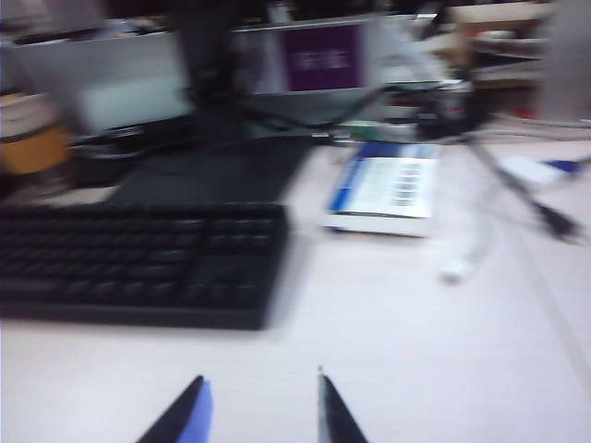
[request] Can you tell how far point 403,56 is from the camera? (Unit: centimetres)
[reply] 65.2 cm
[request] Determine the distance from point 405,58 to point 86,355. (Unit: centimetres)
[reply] 58.6 cm
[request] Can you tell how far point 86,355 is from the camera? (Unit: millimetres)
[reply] 306 mm
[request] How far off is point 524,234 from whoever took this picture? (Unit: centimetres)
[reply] 37.6 cm
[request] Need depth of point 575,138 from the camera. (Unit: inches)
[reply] 21.2 in
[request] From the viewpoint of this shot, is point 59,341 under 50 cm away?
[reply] Yes
